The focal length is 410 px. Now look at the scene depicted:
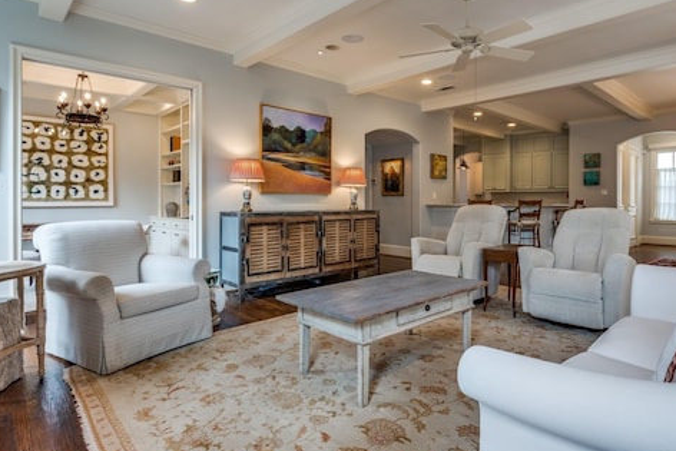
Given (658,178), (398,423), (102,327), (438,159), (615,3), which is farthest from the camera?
(658,178)

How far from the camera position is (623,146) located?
26.1 feet

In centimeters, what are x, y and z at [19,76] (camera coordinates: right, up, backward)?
(-262, 125, -372)

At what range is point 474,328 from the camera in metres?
3.37

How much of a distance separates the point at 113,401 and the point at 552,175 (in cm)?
960

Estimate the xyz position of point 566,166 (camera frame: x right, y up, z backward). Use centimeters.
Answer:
(539, 138, -906)

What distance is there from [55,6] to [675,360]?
15.0ft

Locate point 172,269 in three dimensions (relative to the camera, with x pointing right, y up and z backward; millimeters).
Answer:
(-1224, -326, -3305)

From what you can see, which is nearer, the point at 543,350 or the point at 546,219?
the point at 543,350

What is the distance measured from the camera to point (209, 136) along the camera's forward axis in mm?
4758

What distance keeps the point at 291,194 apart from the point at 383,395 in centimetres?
355

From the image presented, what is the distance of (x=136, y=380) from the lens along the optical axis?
8.70 ft

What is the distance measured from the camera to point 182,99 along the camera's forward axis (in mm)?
5758

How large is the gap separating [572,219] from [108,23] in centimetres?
473

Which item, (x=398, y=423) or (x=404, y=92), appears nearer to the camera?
(x=398, y=423)

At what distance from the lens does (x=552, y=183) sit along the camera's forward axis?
30.5 ft

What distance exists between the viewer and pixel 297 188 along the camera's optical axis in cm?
546

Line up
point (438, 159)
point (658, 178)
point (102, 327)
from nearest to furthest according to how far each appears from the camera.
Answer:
1. point (102, 327)
2. point (438, 159)
3. point (658, 178)

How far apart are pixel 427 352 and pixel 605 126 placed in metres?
7.51

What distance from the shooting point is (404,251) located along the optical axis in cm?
783

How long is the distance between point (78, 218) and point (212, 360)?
189 inches

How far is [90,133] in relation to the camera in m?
6.58

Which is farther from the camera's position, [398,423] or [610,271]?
[610,271]
